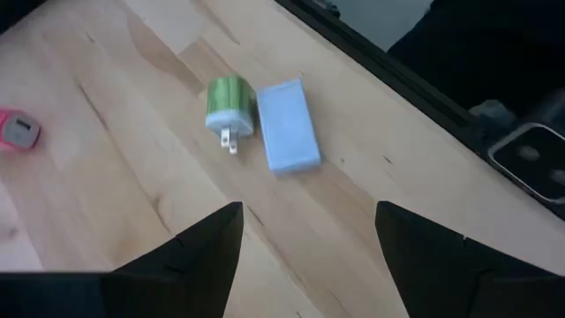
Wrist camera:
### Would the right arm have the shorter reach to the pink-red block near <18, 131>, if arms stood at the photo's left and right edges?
no

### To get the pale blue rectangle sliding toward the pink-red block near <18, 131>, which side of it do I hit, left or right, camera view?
right

